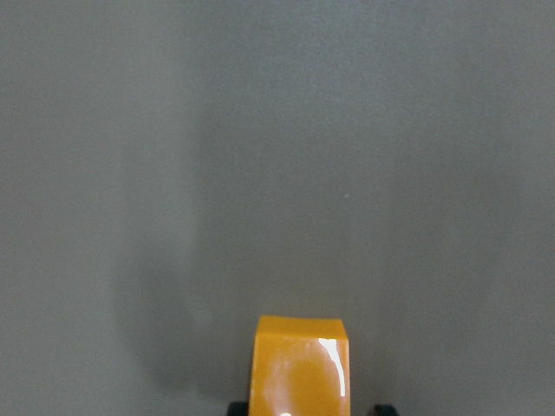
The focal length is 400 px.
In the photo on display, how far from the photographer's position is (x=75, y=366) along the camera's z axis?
15.5cm

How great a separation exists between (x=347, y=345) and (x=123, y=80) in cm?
12.4

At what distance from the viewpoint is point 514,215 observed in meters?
0.147

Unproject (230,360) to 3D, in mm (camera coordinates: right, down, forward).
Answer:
(-18, 59, 153)

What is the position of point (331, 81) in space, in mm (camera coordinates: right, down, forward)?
(19, -46, 146)

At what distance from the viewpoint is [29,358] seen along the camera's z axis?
6.13 inches

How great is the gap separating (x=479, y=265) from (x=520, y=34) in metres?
0.085

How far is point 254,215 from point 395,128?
0.061 m

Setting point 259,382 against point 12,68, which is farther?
point 12,68

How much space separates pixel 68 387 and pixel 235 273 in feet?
0.263

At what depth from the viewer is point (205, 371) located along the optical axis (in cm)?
15.4

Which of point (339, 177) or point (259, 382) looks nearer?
point (259, 382)

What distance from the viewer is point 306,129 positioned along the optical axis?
0.148 m

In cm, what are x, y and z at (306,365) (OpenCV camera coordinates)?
(0.9, 5.2, 13.0)

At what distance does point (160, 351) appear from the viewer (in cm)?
15.4

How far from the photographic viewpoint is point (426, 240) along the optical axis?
14.8 cm

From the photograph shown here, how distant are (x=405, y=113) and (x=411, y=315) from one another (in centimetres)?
7.5

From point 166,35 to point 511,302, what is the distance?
16.1cm

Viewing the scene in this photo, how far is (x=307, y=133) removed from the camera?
0.148 meters

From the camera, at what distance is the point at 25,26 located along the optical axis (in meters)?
0.149
